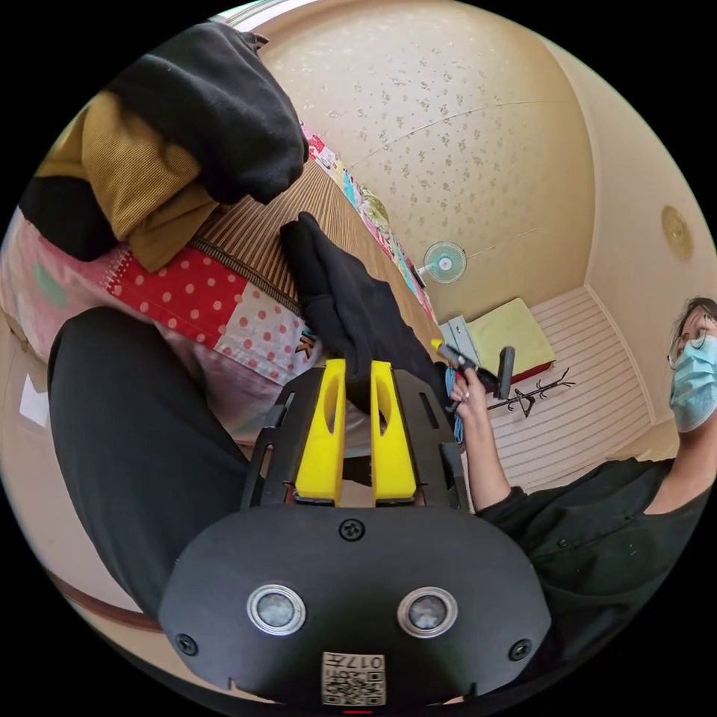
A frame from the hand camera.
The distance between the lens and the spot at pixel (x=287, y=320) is 234 mm.
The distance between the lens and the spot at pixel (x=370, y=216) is 1181 mm.
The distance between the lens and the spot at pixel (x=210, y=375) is 203 mm.
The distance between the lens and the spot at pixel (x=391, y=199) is 1418 mm.
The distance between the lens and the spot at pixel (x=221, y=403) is 254 mm.
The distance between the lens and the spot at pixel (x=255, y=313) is 200 mm.
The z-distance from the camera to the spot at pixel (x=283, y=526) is 45 mm.
